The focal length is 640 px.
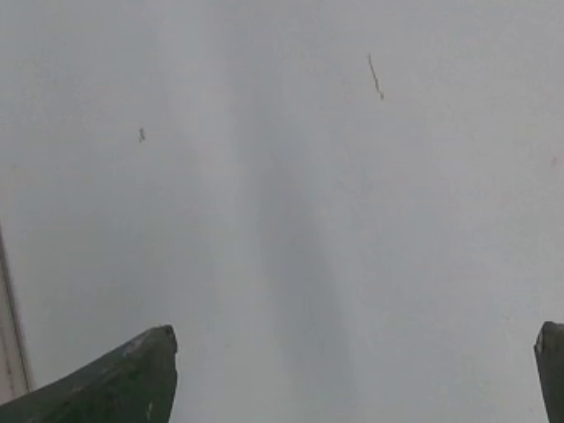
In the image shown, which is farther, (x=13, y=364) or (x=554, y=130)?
(x=13, y=364)

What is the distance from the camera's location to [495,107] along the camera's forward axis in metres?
0.310

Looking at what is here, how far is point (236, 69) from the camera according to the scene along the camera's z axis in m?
0.354

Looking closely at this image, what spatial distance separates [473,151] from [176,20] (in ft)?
0.595

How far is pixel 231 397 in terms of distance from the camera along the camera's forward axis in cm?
33.8

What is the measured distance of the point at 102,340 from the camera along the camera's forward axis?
36.5 centimetres

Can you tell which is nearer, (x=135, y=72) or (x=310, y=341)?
(x=310, y=341)

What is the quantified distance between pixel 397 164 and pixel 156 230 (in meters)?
0.139

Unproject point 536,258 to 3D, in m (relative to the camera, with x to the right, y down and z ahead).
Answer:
(0.125, 0.024, 0.297)

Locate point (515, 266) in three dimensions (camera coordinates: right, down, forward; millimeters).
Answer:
(115, 28, 299)

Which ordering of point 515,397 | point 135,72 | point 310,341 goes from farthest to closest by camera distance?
point 135,72, point 310,341, point 515,397

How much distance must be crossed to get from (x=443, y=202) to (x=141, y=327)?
180 millimetres

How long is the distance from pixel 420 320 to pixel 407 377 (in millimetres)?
30

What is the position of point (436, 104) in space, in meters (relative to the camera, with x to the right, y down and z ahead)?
(0.079, -0.054, 0.319)

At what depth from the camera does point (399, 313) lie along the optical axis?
31.5cm

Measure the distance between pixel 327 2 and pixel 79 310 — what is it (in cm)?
22.1

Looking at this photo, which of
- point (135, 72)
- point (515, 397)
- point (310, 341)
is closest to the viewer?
point (515, 397)

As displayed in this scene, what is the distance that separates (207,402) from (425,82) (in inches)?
8.13

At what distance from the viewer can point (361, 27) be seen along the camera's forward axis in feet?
1.101

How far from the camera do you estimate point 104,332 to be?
36.6 cm

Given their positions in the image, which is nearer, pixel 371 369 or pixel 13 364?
pixel 371 369

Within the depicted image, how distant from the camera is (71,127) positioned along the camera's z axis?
1.254 ft

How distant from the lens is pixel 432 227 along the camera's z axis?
314mm
